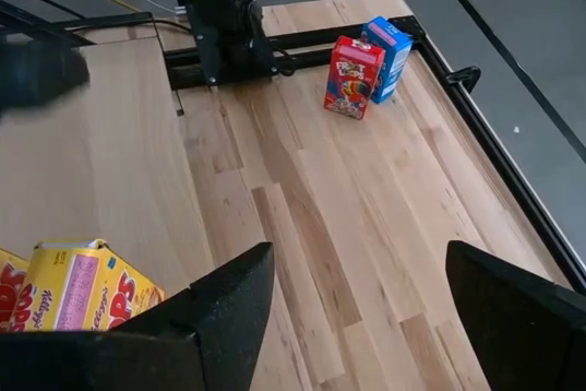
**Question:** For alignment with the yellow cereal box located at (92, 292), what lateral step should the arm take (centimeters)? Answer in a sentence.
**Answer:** The sideways correction needed to align the end effector with the yellow cereal box located at (92, 292) is 14.3 cm to the left.

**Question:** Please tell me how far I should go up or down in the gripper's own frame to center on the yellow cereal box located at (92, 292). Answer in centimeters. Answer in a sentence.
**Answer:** The up/down move of the end effector in its own frame that lines it up with the yellow cereal box located at (92, 292) is 6.3 cm down.

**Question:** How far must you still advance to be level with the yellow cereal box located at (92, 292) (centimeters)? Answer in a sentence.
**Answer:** Depth-wise, along the approach, the yellow cereal box located at (92, 292) lies in front of the fingers by 6.7 cm.

